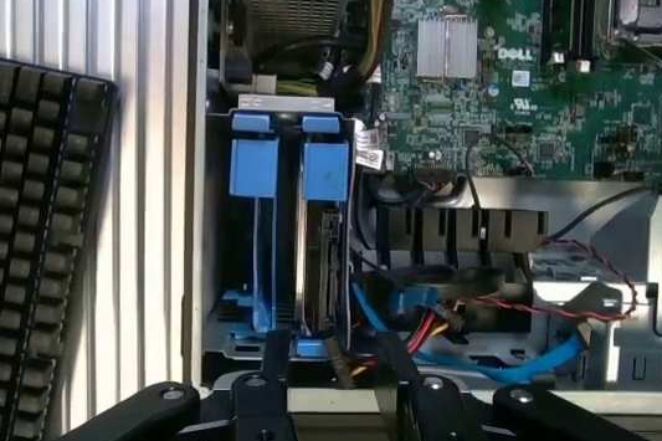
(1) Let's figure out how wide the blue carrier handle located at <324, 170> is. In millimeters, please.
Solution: 21 millimeters
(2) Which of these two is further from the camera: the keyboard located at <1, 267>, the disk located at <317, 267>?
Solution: the keyboard
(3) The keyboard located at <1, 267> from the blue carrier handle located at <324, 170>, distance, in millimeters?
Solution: 265 millimeters
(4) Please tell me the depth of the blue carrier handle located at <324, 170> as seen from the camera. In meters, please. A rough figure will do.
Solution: 0.23 meters
